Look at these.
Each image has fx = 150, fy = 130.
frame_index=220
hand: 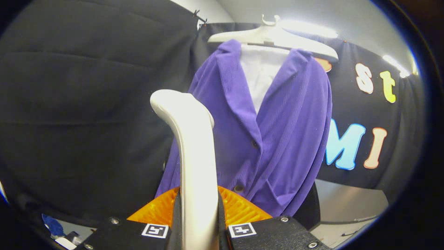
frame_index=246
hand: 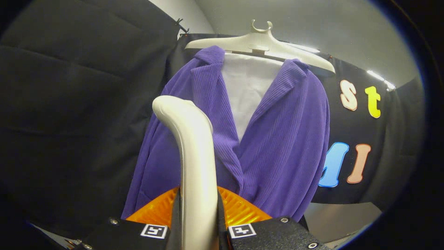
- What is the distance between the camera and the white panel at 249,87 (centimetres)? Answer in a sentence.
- The image puts the white panel at 249,87 at a depth of 28 centimeters.
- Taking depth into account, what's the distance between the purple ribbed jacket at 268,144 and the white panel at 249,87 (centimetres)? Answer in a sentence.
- A straight line from the purple ribbed jacket at 268,144 to the white panel at 249,87 would be 12 centimeters long.
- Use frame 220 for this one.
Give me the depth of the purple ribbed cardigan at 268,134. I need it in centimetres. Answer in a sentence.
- The purple ribbed cardigan at 268,134 is at a depth of 31 centimeters.
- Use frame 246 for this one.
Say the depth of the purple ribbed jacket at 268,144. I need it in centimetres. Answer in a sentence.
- As far as I can tell, the purple ribbed jacket at 268,144 is 24 centimeters from the camera.
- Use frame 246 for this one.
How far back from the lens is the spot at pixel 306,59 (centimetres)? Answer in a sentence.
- The spot at pixel 306,59 has a depth from the camera of 28 centimeters.
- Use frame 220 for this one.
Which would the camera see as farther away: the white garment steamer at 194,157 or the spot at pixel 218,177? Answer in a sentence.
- Of the white garment steamer at 194,157 and the spot at pixel 218,177, the one farther from the camera is the spot at pixel 218,177.
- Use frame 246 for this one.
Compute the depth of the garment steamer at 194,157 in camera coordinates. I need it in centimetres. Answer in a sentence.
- From where the picture was taken, the garment steamer at 194,157 is about 12 centimeters away.
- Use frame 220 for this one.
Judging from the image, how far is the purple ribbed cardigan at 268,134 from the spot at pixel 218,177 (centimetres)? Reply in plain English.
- Straight-line distance, the purple ribbed cardigan at 268,134 to the spot at pixel 218,177: 16 centimeters.
